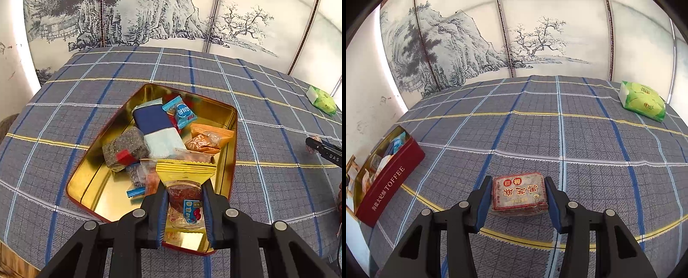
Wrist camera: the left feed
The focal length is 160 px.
What's the distance to point (203,241) from the camera position? Roughly is fine. Estimated at 168 mm.
Please determine how far apart point (308,202) and point (182,21) are. Roughly is fine. Somewhere around 763 mm.
Can you tell how far point (175,261) is from the camera? Roughly is fine. 151 mm, roughly.
depth from camera for point (270,37)
Roughly is fine. Estimated at 567 mm.
Point (243,199) and point (182,21): which one is nearer to the camera? I'd say point (243,199).
Depth to point (308,202), please. Roughly is fine. Maybe 198 mm.
What's the depth of point (177,179) in this frame? Roughly is fine. Maybe 102 mm.
Please estimate how far point (243,199) lies from point (203,241). Roughly is fine. I get 86 mm.
